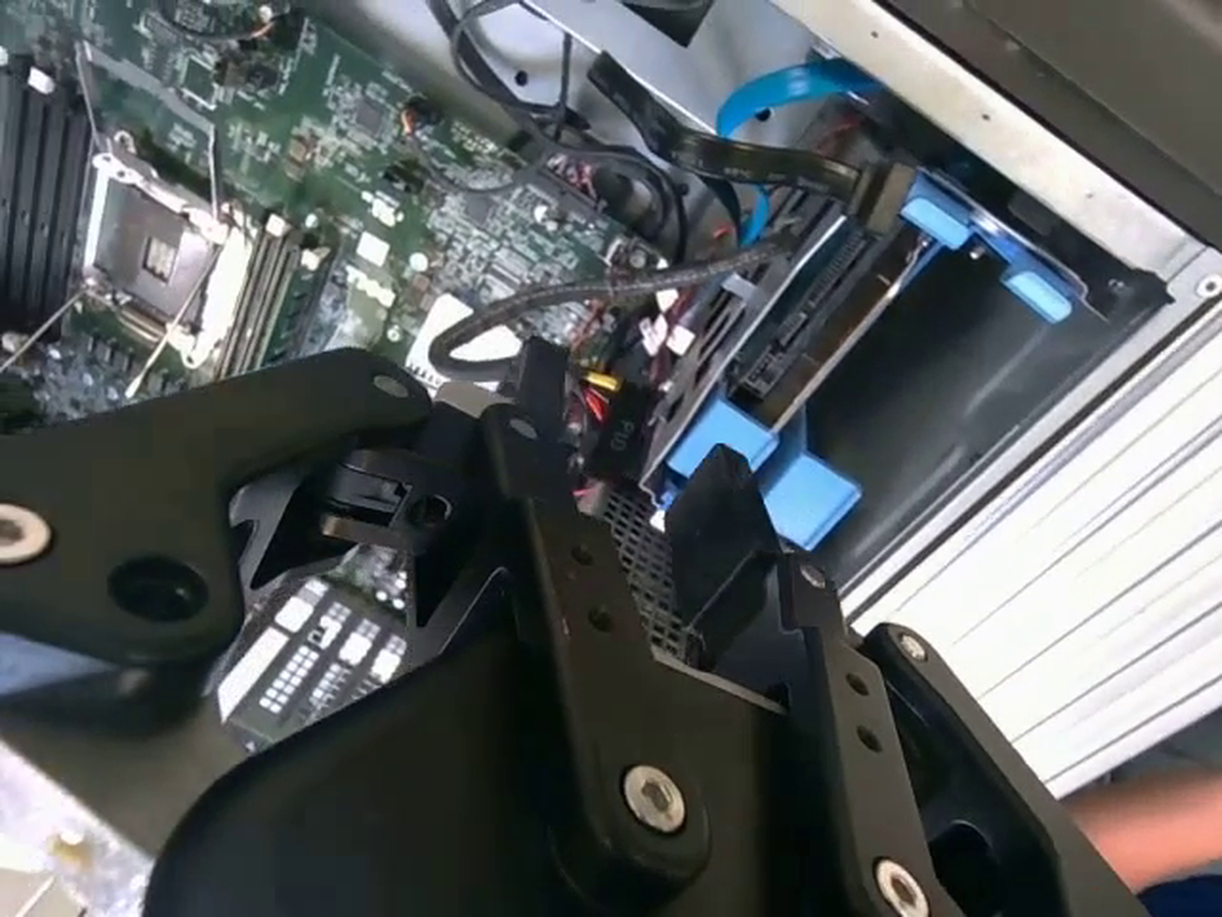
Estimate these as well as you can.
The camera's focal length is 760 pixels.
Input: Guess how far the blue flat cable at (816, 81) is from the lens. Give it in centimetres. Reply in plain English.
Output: 16.0cm or so.
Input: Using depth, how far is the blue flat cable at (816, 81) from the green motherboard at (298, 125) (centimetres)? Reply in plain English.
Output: Somewhere around 26.0cm.
